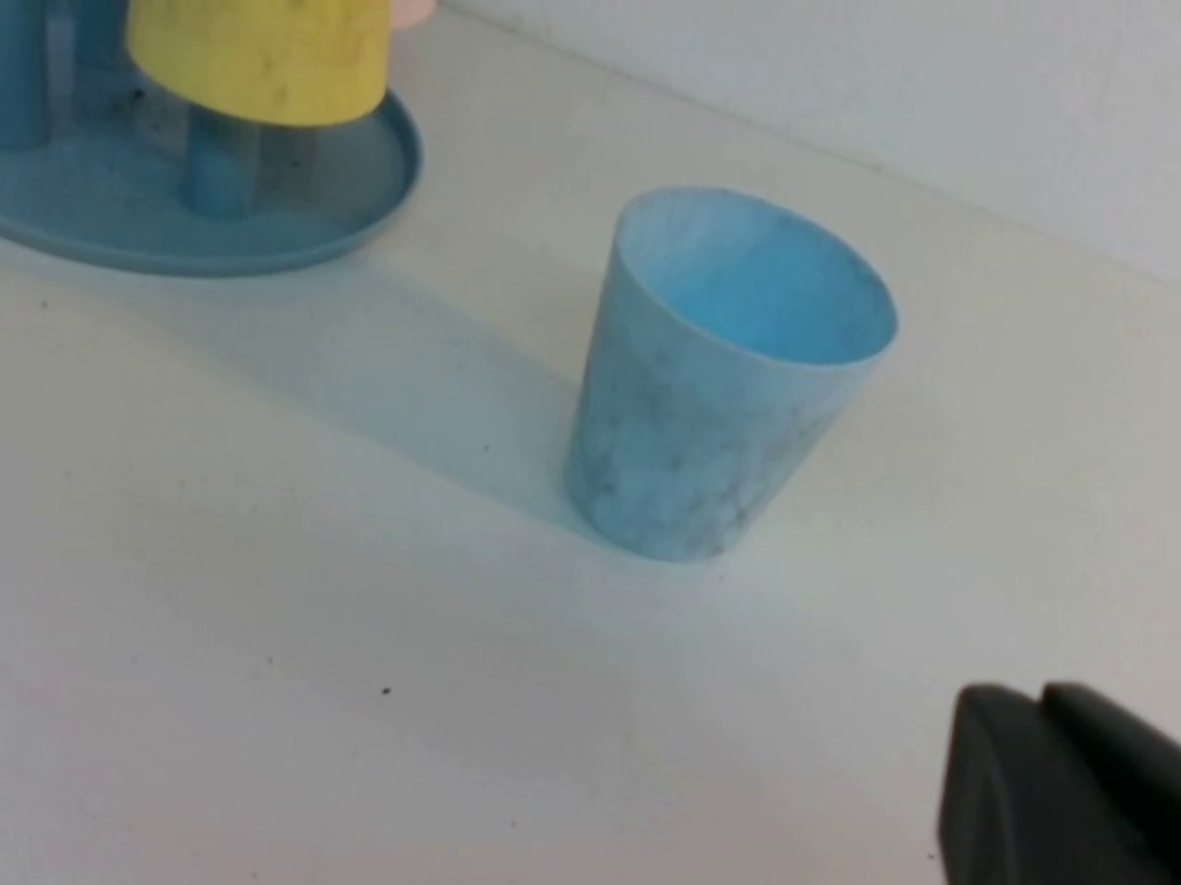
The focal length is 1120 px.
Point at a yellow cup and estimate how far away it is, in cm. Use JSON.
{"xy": [288, 63], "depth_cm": 31.1}
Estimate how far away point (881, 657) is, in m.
0.311
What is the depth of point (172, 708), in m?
0.243
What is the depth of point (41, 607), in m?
0.251
